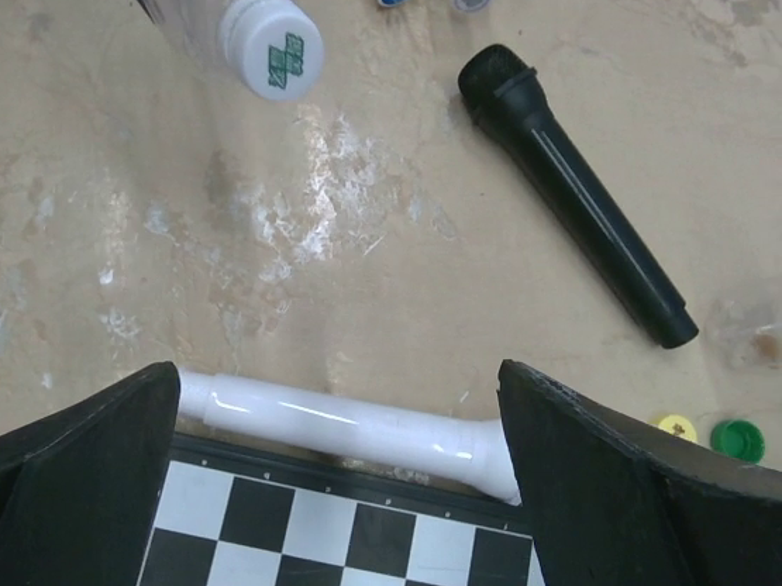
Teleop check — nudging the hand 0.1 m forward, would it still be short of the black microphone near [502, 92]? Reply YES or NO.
YES
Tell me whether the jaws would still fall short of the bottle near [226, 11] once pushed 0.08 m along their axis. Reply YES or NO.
YES
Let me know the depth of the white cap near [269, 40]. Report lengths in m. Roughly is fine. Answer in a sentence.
From where the picture was taken, the white cap near [269, 40] is about 0.17 m away.
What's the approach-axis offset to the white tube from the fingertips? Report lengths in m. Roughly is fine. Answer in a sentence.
The forward offset of the white tube from the gripper's fingertips along the gripper's axis is 0.05 m.
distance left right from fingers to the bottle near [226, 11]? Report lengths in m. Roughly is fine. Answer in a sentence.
Taken left-right from the claw, the bottle near [226, 11] is located 0.04 m to the left.
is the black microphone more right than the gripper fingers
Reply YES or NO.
YES
